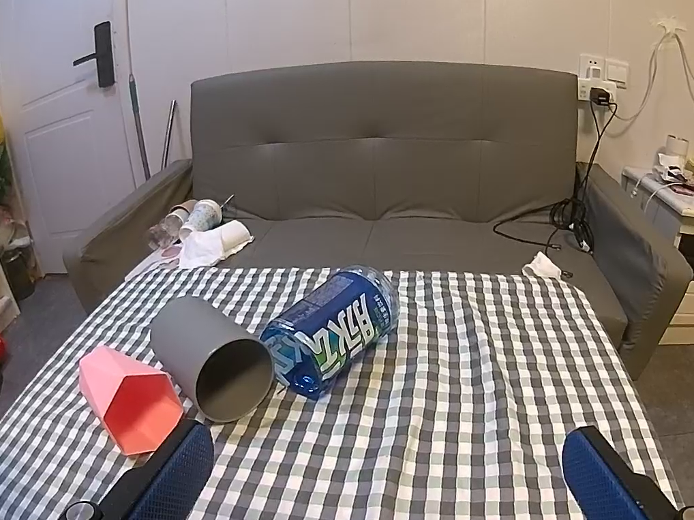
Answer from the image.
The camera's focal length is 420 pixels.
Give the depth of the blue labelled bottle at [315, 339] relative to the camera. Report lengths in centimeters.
The camera is 29.6 cm from the blue labelled bottle at [315, 339].
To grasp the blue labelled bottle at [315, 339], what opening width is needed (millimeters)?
Just about 62 mm.
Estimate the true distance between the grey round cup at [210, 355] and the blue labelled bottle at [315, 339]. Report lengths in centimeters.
I'd say 7.6 cm.
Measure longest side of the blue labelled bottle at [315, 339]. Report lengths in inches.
I'd say 4.8 in.
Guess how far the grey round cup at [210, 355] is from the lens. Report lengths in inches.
About 10.5 in.
